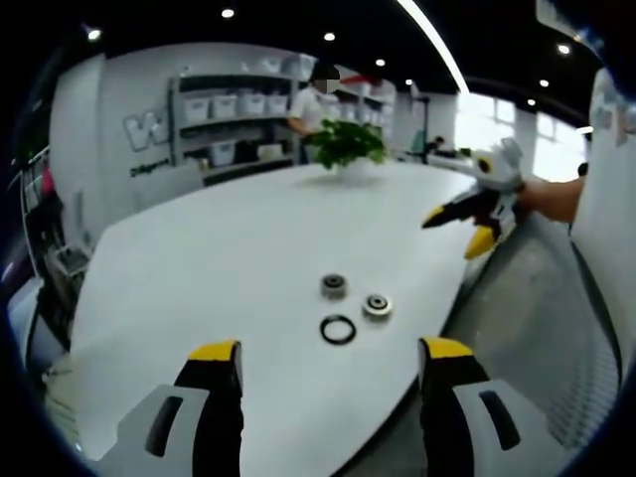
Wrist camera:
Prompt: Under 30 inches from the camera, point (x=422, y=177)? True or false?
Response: False.

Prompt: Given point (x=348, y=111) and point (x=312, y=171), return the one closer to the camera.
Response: Point (x=312, y=171).

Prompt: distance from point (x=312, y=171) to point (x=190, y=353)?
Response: 46.1 inches.

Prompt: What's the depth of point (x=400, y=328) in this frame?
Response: 10.4 inches.

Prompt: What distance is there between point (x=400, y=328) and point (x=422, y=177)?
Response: 45.3 inches.

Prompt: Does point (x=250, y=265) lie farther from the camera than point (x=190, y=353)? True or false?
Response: True.

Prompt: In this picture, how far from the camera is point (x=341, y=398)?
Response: 7.2 inches.

